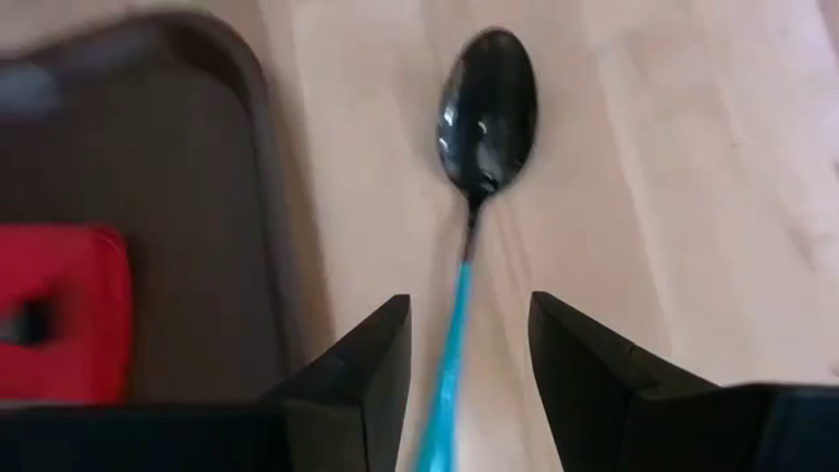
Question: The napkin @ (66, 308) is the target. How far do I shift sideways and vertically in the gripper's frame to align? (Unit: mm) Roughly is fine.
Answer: left 175 millimetres; down 41 millimetres

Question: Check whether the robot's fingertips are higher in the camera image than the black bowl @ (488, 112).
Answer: no

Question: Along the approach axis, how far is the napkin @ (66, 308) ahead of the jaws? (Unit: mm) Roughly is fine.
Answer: 71 millimetres

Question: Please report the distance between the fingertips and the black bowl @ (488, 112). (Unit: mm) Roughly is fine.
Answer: 89 millimetres

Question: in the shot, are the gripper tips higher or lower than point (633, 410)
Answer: higher

